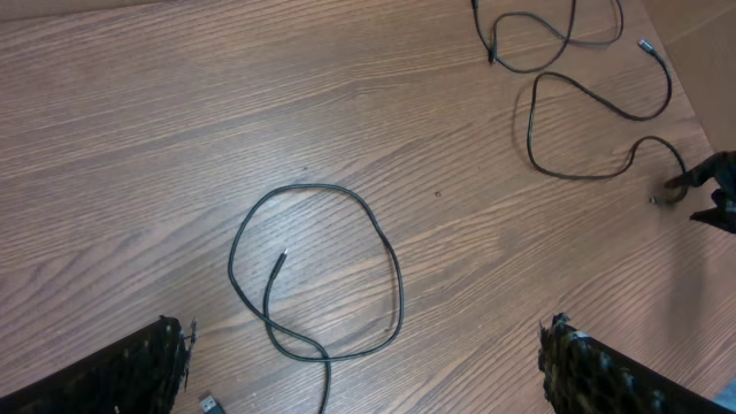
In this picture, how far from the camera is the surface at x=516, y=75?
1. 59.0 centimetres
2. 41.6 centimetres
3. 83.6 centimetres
1. 59.0 centimetres
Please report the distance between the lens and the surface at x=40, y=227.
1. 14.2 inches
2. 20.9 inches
1. 14.2 inches
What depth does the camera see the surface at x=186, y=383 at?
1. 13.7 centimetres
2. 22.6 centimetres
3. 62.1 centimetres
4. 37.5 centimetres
4. 37.5 centimetres
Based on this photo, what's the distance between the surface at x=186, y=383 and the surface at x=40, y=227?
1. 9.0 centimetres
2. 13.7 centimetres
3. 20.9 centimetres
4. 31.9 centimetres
3. 20.9 centimetres
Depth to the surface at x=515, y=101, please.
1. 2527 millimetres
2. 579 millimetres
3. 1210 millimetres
2. 579 millimetres
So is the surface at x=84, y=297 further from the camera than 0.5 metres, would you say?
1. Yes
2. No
2. No
